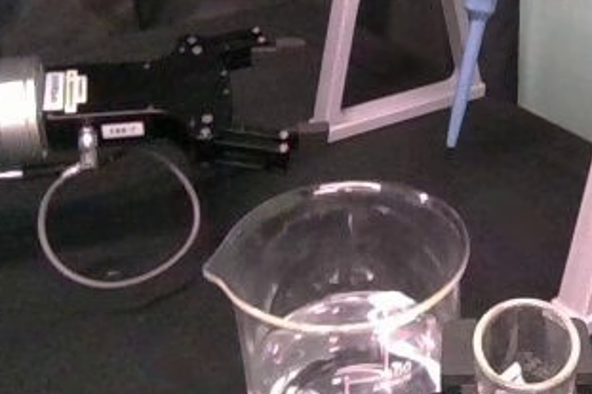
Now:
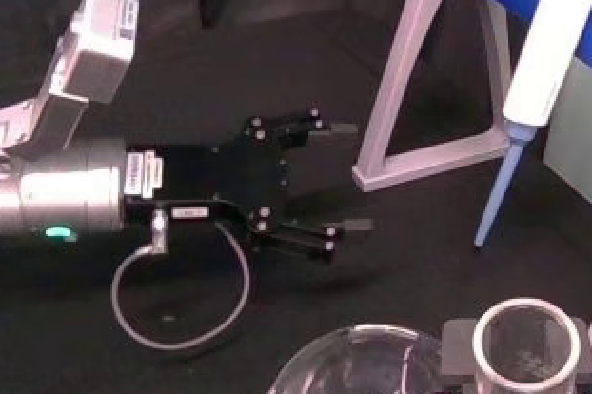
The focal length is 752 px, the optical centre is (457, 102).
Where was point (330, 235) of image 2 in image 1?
[283, 138]
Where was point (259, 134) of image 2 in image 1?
[196, 49]
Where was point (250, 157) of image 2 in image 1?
[186, 69]
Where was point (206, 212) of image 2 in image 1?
[141, 128]
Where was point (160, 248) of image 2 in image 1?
[90, 163]
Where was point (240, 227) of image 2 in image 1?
[183, 145]
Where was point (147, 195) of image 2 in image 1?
[70, 110]
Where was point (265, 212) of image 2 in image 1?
[208, 118]
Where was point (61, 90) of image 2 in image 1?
out of view
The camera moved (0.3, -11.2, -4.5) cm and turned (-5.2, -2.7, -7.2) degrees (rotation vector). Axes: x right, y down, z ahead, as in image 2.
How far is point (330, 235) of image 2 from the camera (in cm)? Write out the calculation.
Match in image 1: (283, 138)
Lens distortion: small
Corrected for the turn = (283, 138) rotated by (5.2, 2.7, 7.2) degrees = (321, 50)
Shift in y = 50 - 235 = -185 px
Pixels from centre = 50 - 102 = -52 px
Depth = (focal length × move down - pixels from centre × move ahead) / shift = (752 × (-11.2) - (-52) × (-4.5)) / (-185) = (-8422.4 - 234) / (-185) = -8656.4 / (-185) = 46.8 cm
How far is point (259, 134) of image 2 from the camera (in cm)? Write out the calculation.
Match in image 1: (196, 49)
Lens distortion: small
Corrected for the turn = (196, 49) rotated by (5.2, 2.7, 7.2) degrees = (245, -49)
Shift in y = -49 - 134 = -183 px
Pixels from centre = -49 - 102 = -151 px
Depth = (focal length × move down - pixels from centre × move ahead) / shift = (752 × (-11.2) - (-151) × (-4.5)) / (-183) = (-8422.4 - 679.5) / (-183) = -9101.9 / (-183) = 49.7 cm
